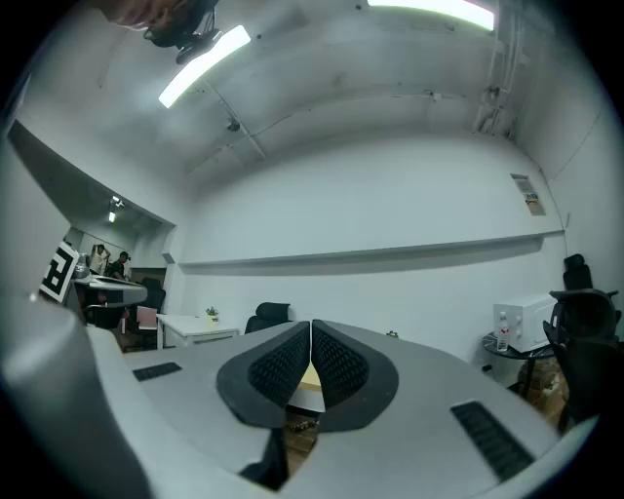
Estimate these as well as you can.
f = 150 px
Input: Is pixel (x=284, y=230) nearer the camera than pixel (x=267, y=133), or is it the reverse? Reply in plain English.
Output: In the depth comparison of pixel (x=284, y=230) and pixel (x=267, y=133), the closer one is pixel (x=284, y=230).
Input: Is pixel (x=205, y=189) nearer the camera than pixel (x=284, y=290), or is it the reverse? Reply in plain English.
Output: In the depth comparison of pixel (x=205, y=189) and pixel (x=284, y=290), the closer one is pixel (x=284, y=290).
Input: Is pixel (x=415, y=232) nearer the camera than pixel (x=274, y=226), or is it the reverse? Reply in plain English.
Output: In the depth comparison of pixel (x=415, y=232) and pixel (x=274, y=226), the closer one is pixel (x=415, y=232).
Input: How much distance lies between pixel (x=205, y=189) and pixel (x=284, y=290), point to point? Roughly is fine. Reply in plain English.
Output: The actual distance between pixel (x=205, y=189) and pixel (x=284, y=290) is close to 2.7 metres.
Input: Depth reading at pixel (x=245, y=150)? Roughly is fine. Reply in plain English.
Output: The estimated depth of pixel (x=245, y=150) from the camera is 1.9 metres.
